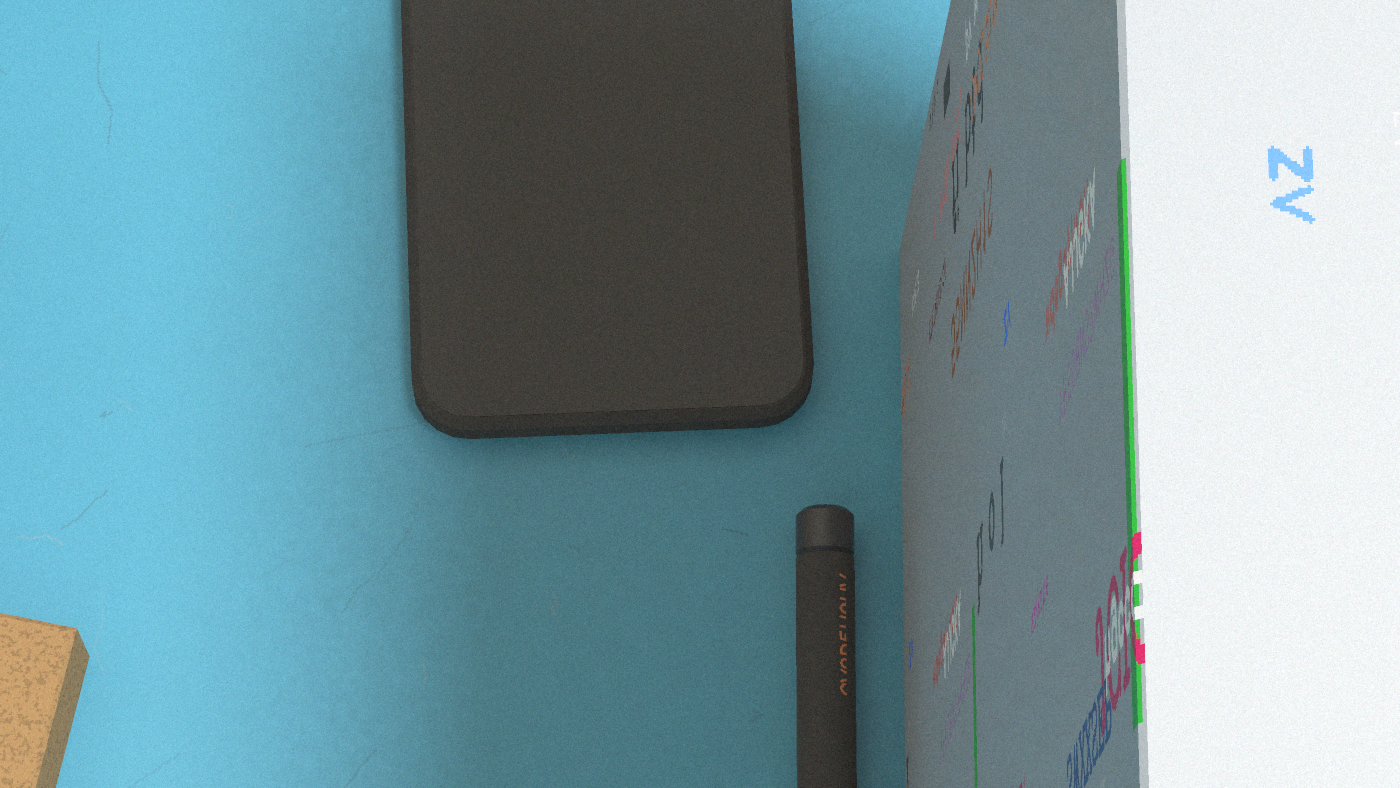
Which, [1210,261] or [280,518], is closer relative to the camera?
[1210,261]

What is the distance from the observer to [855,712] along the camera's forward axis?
70.4 cm

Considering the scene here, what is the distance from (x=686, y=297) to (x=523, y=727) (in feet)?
0.270

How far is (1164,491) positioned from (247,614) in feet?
1.093

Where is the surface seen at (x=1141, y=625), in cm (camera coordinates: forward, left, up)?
(40.3, -4.4, -2.3)

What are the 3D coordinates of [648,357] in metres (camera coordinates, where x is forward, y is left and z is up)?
(0.722, 0.009, 0.006)

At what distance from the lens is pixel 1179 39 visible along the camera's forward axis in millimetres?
423

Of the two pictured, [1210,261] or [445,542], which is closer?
[1210,261]

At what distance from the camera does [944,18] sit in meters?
0.754

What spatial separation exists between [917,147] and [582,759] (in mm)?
130

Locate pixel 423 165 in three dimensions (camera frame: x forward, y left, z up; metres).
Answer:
(0.733, 0.050, 0.041)

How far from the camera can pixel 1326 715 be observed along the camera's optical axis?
400 mm

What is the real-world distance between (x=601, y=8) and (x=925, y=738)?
160 millimetres

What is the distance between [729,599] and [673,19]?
108mm

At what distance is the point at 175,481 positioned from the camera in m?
0.721

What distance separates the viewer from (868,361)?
732mm

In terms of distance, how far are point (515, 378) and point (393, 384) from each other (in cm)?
2.4

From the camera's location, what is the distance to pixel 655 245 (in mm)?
729

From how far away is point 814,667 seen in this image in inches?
27.69

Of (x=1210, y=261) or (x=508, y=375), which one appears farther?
(x=508, y=375)

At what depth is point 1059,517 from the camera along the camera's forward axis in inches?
18.57
